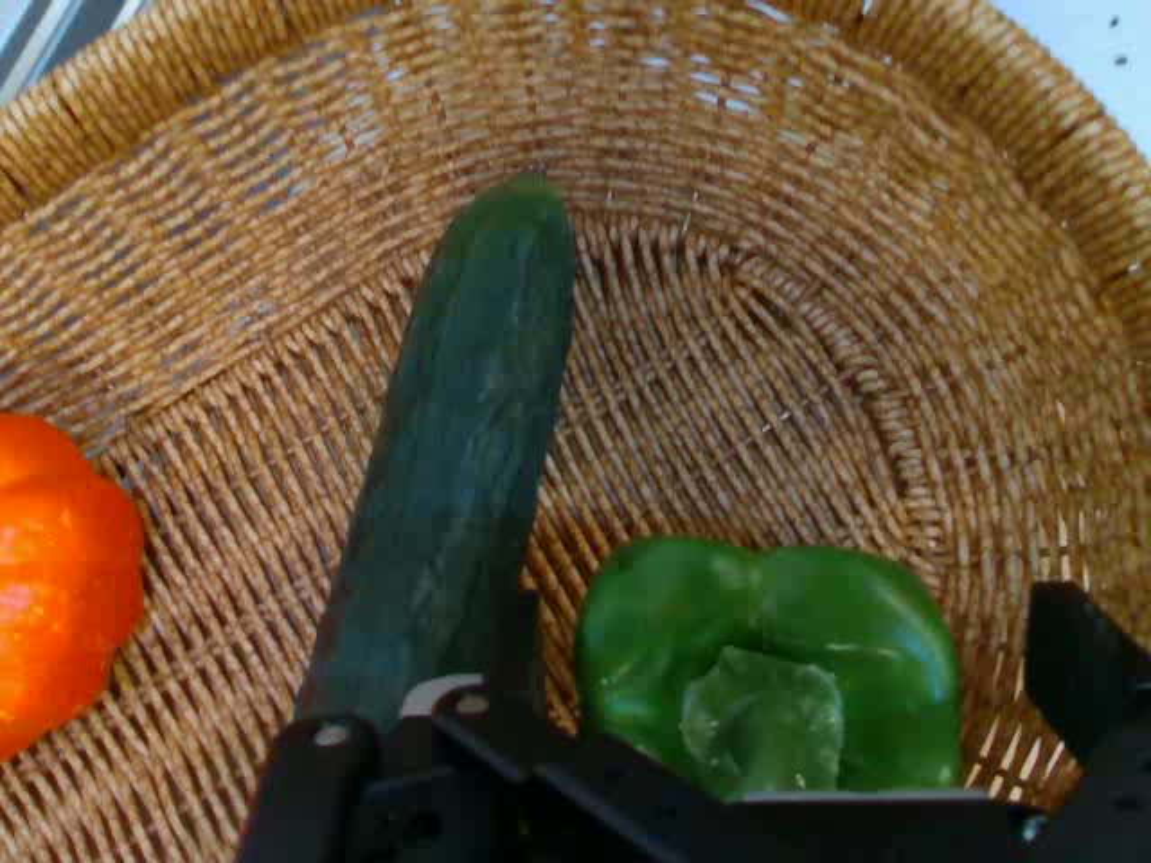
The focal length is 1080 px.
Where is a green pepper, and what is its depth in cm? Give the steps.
Location: (849, 615)
Opposite edges: (578, 667), (957, 667)
Size in the image = 957 - 578 = 379 px
True size ≈ 6.4 cm
Distance from the camera = focal length × true size / size in the image = 1080 × 6.4 / 379 = 18.2 cm
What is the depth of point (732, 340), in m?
0.272
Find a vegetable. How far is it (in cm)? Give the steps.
Location: (69, 522)
Opposite edges: (71, 443), (71, 718)
Size in the image = 718 - 443 = 275 px
True size ≈ 6.3 cm
Distance from the camera = focal length × true size / size in the image = 1080 × 6.3 / 275 = 24.7 cm
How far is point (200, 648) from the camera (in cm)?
27.1
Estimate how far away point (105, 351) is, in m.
0.279
